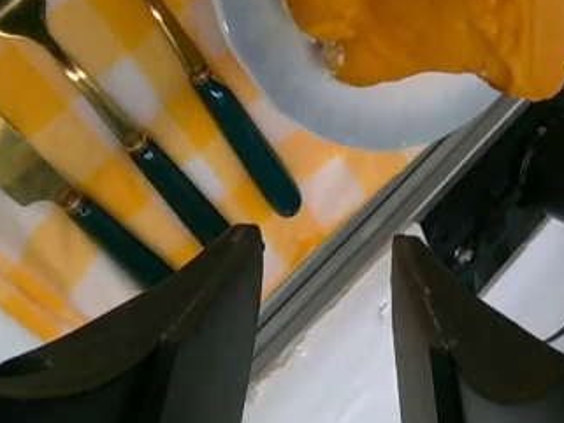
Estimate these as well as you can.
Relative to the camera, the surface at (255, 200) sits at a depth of 29.4 centimetres.
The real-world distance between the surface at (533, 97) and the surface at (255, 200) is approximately 13.4 centimetres.
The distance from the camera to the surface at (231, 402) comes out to 12.5 centimetres.
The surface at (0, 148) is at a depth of 21.8 centimetres.
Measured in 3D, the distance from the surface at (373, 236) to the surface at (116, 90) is 17.9 centimetres.
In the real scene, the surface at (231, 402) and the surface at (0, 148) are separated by 13.2 centimetres, point to point.
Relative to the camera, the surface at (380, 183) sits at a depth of 32.4 centimetres.
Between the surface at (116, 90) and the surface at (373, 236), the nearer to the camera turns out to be the surface at (116, 90).
